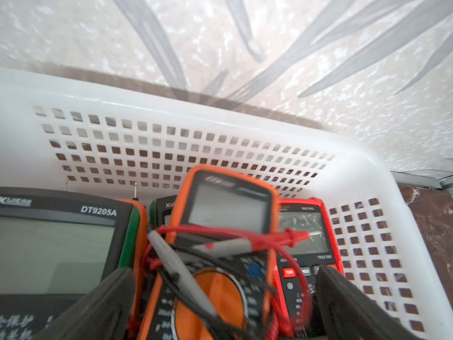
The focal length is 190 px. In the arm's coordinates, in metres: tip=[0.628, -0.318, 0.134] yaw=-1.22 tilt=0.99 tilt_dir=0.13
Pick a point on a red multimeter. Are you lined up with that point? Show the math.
Red multimeter: pixel (304, 214)
Going straight down, the gripper lands at: (212, 276)
Offset right in the picture ≈ 0.105 m
Offset up in the picture ≈ 0.052 m
Picture right, in the arm's axes = (cos(yaw), sin(yaw)) = (cos(-1.22), sin(-1.22)) = (0.344, -0.939)
Picture up, in the arm's axes = (-sin(yaw), cos(yaw)) = (0.939, 0.344)
Move = offset right × picture right + offset up × picture up = 0.105 × (0.344, -0.939) + 0.052 × (0.939, 0.344) = (0.085, -0.081) m
Goal = tip + move = (0.628, -0.318) + (0.085, -0.081) = (0.713, -0.399) m
Distance to move = √(0.085² + (-0.081)²) = 0.117 m
Lined up (within 0.02 m)? 0.117 ≥ 0.02, so no
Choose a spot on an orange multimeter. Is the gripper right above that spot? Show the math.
Orange multimeter: pixel (223, 199)
Going straight down, the gripper lands at: (212, 276)
Offset right in the picture ≈ 0.010 m
Offset up in the picture ≈ 0.051 m
Picture right, in the arm's axes = (cos(yaw), sin(yaw)) = (cos(-1.22), sin(-1.22)) = (0.344, -0.939)
Picture up, in the arm's axes = (-sin(yaw), cos(yaw)) = (0.939, 0.344)
Move = offset right × picture right + offset up × picture up = 0.010 × (0.344, -0.939) + 0.051 × (0.939, 0.344) = (0.051, 0.008) m
Goal = tip + move = (0.628, -0.318) + (0.051, 0.008) = (0.679, -0.310) m
Distance to move = √(0.051² + 0.008²) = 0.052 m
Lined up (within 0.02 m)? 0.052 ≥ 0.02, so no
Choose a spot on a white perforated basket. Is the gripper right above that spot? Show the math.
White perforated basket: pixel (43, 131)
Going straight down, the gripper lands at: (212, 276)
Offset right in the picture ≈ -0.122 m
Offset up in the picture ≈ 0.086 m
Picture right, in the arm's axes = (cos(yaw), sin(yaw)) = (cos(-1.22), sin(-1.22)) = (0.344, -0.939)
Picture up, in the arm's axes = (-sin(yaw), cos(yaw)) = (0.939, 0.344)
Move = offset right × picture right + offset up × picture up = -0.122 × (0.344, -0.939) + 0.086 × (0.939, 0.344) = (0.039, 0.144) m
Goal = tip + move = (0.628, -0.318) + (0.039, 0.144) = (0.667, -0.174) m
Distance to move = √(0.039² + 0.144²) = 0.149 m
Lined up (within 0.02 m)? 0.149 ≥ 0.02, so no
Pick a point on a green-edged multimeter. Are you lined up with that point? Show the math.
Green-edged multimeter: pixel (40, 242)
Going straight down, the gripper lands at: (212, 276)
Offset right in the picture ≈ -0.096 m
Offset up in the picture ≈ 0.016 m
Picture right, in the arm's axes = (cos(yaw), sin(yaw)) = (cos(-1.22), sin(-1.22)) = (0.344, -0.939)
Picture up, in the arm's axes = (-sin(yaw), cos(yaw)) = (0.939, 0.344)
Move = offset right × picture right + offset up × picture up = -0.096 × (0.344, -0.939) + 0.016 × (0.939, 0.344) = (-0.018, 0.096) m
Goal = tip + move = (0.628, -0.318) + (-0.018, 0.096) = (0.610, -0.222) m
Distance to move = √((-0.018)² + 0.096²) = 0.098 m
Lined up (within 0.02 m)? 0.098 ≥ 0.02, so no
